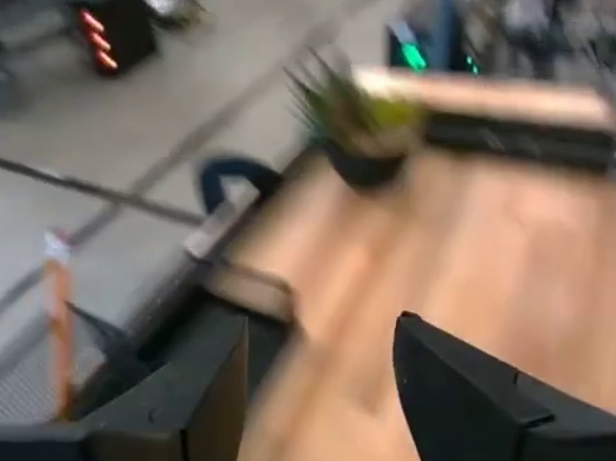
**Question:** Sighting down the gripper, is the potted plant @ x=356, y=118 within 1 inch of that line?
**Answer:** no

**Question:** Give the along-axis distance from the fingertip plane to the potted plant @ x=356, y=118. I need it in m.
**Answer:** 0.373 meters

